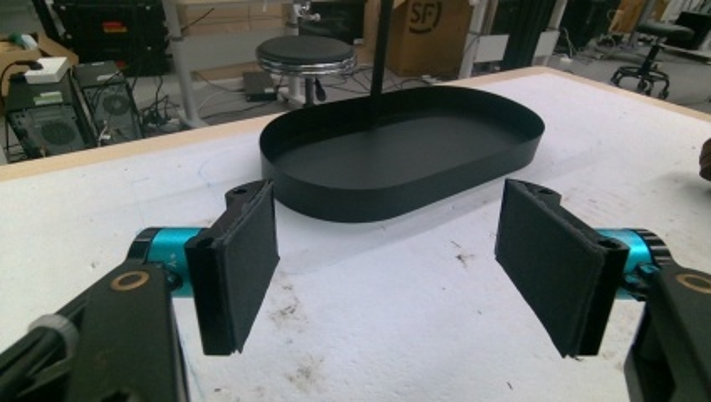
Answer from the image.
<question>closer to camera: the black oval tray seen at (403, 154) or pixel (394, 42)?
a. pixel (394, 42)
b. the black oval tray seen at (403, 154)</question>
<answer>b</answer>
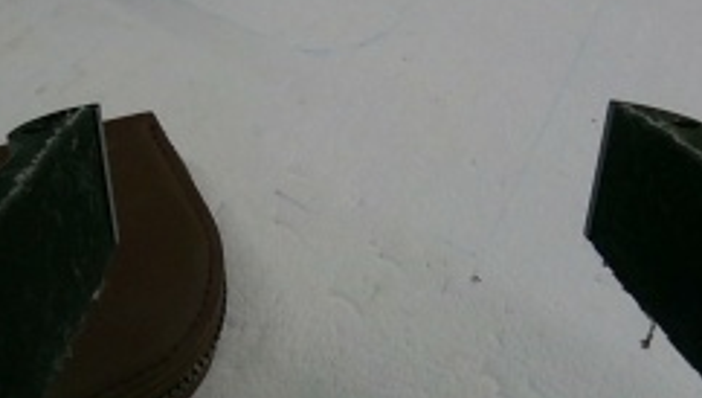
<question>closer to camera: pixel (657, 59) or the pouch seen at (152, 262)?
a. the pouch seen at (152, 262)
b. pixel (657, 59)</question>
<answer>a</answer>
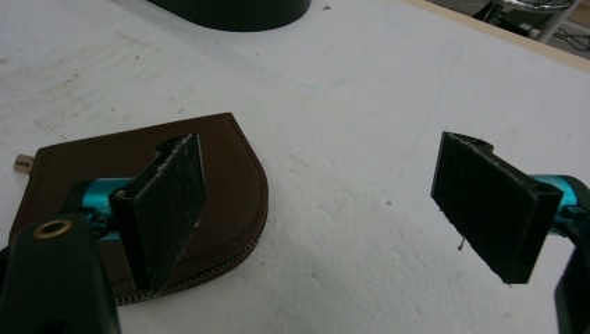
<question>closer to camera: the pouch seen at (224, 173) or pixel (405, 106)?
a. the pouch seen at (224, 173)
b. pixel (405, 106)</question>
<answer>a</answer>
